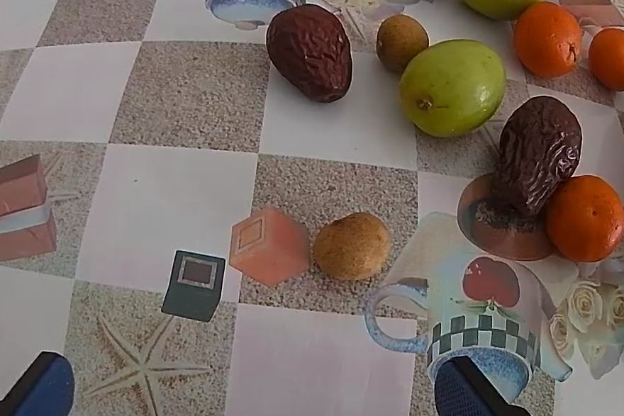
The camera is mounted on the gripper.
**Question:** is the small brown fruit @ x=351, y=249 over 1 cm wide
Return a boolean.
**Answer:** true

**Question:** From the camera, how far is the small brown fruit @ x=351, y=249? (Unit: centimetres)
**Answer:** Looking through the camera, the small brown fruit @ x=351, y=249 is about 14.2 cm away.

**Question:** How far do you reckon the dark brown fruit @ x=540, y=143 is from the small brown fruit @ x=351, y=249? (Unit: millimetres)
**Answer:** The estimated distance from the small brown fruit @ x=351, y=249 to the dark brown fruit @ x=540, y=143 is 91 mm.

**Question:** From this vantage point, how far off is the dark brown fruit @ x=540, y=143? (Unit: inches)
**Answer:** From the lens, the dark brown fruit @ x=540, y=143 is about 5.6 in away.

